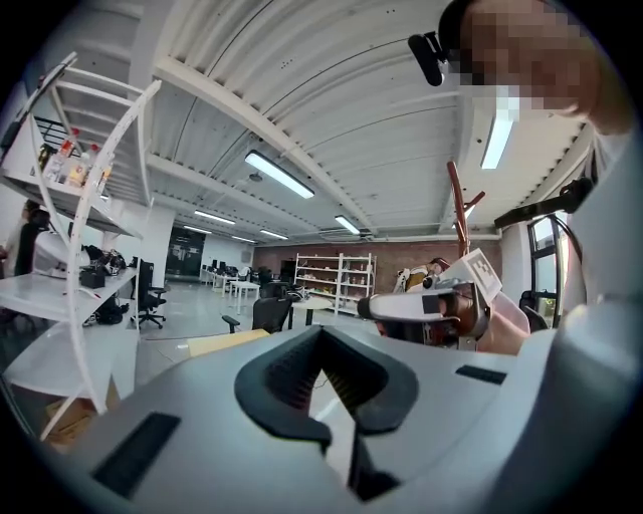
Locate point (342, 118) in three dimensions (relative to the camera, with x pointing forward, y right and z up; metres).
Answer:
(1.324, 0.222, 1.487)

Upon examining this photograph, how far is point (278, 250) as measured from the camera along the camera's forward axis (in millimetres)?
6044

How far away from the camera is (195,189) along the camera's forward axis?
2.758m

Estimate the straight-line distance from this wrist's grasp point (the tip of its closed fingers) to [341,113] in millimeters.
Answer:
1942

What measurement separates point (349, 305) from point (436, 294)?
5.011 m

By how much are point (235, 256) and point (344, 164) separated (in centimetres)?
537.5

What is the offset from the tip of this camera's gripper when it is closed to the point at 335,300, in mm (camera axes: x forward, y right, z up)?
(4786, 433, -1451)

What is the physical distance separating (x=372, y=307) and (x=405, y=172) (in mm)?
2638

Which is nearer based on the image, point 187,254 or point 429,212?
point 429,212

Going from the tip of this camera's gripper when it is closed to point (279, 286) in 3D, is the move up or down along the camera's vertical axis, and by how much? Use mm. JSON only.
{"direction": "down", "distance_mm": 252}

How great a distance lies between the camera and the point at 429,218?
3528 millimetres

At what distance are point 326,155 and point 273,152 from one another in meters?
0.744

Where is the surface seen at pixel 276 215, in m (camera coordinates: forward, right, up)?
(3.968, -1.215, 1.084)

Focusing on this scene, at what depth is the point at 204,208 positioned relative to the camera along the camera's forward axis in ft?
12.420

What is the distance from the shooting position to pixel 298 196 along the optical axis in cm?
319.0

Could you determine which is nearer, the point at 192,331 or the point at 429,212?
the point at 192,331

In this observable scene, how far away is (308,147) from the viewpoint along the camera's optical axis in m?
1.797

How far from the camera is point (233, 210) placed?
3995 mm

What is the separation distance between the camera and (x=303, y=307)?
7.514 feet

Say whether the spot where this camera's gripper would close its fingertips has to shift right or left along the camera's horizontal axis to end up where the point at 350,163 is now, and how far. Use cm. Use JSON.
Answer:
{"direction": "right", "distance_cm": 41.5}

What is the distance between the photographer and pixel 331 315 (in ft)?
14.402

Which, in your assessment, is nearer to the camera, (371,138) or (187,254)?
(371,138)

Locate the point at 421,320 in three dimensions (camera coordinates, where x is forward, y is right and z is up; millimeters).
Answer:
(128, 98, -65)

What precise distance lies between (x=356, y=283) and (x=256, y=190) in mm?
3792

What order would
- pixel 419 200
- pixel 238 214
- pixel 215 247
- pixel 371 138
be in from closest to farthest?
pixel 371 138
pixel 419 200
pixel 238 214
pixel 215 247

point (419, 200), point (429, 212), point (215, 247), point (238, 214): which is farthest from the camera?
point (215, 247)

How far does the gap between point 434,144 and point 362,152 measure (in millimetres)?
944
